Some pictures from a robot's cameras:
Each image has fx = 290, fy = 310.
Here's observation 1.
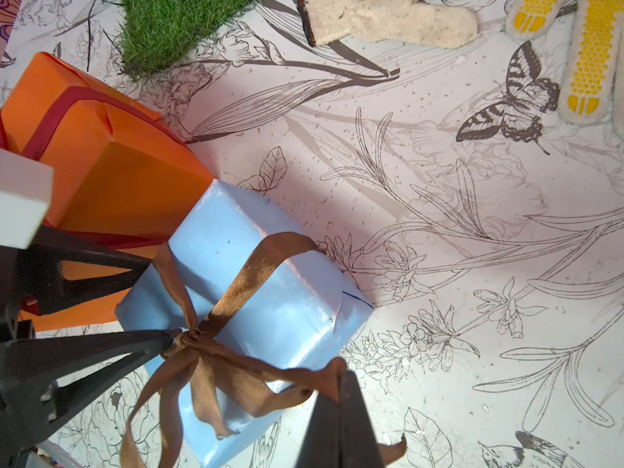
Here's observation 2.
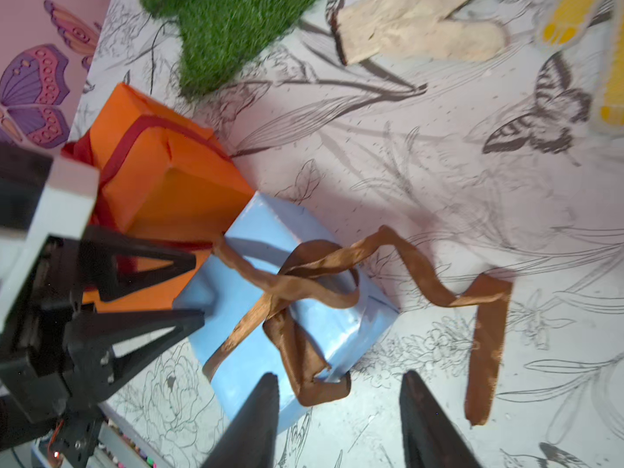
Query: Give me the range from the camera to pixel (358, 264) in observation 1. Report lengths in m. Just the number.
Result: 0.252
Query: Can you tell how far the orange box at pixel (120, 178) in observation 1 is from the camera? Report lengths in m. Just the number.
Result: 0.238
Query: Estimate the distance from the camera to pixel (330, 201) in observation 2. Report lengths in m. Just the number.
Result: 0.301
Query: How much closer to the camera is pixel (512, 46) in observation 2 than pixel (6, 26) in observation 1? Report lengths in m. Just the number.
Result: 0.347
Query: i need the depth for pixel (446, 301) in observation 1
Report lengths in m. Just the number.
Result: 0.221
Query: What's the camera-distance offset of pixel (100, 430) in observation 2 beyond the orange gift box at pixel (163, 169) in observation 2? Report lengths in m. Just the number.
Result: 0.172
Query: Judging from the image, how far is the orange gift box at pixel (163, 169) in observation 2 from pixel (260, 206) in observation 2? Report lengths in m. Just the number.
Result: 0.089
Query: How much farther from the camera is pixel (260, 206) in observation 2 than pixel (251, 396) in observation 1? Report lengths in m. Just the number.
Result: 0.067
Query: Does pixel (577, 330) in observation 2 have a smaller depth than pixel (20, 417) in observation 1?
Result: no
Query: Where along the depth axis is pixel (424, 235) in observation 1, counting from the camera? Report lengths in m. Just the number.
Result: 0.233
